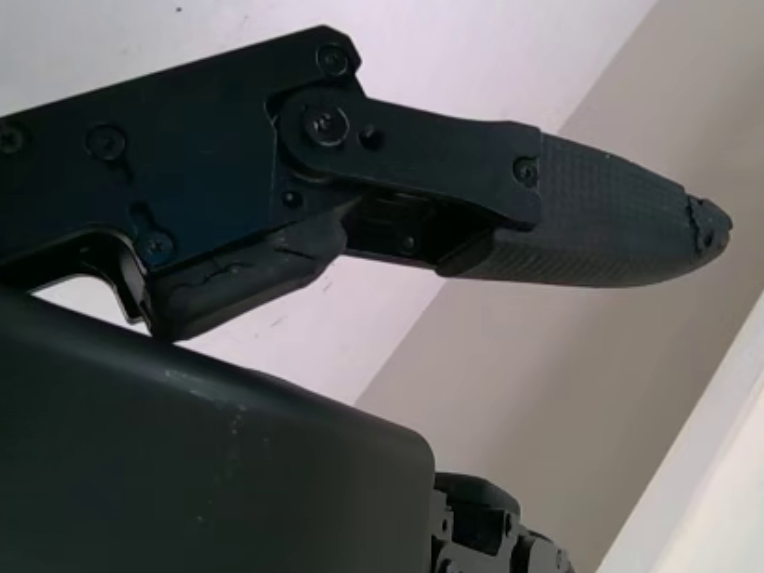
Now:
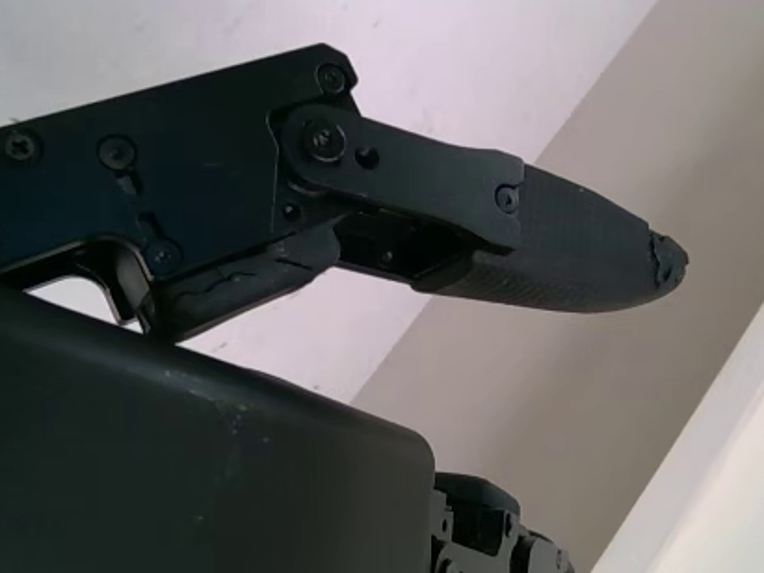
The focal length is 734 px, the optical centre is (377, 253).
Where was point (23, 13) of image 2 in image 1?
[8, 35]
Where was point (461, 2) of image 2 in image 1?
[443, 32]
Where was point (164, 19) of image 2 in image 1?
[149, 43]
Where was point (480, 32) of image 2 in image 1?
[461, 61]
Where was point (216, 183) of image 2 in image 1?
moved
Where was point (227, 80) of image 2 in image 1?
moved
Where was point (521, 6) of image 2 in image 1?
[501, 36]
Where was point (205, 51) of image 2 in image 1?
hidden
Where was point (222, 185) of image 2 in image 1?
moved
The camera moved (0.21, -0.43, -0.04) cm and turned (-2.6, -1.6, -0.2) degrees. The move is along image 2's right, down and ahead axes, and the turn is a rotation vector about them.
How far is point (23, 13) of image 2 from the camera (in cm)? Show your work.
In image 1: (8, 35)
Lens distortion: small
Without the rotation = (8, 35) rotated by (2.6, 1.6, 0.2) degrees = (29, 0)
Parallax in y = 0 - 13 = -13 px
Pixels from centre = 0 - 253 = -253 px
Depth = (focal length × move down - pixels from centre × move ahead) / parallax = (734 × (-0.43) - (-253) × (-0.04)) / (-13) = (-315.62 - 10.12) / (-13) = -325.74 / (-13) = 25.1 cm
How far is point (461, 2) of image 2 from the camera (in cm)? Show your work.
In image 1: (443, 32)
Lens distortion: small
Without the rotation = (443, 32) rotated by (2.6, 1.6, 0.2) degrees = (466, -5)
Parallax in y = -5 - 2 = -7 px, too small to triangulate
Depth ≈ 42.9 cm
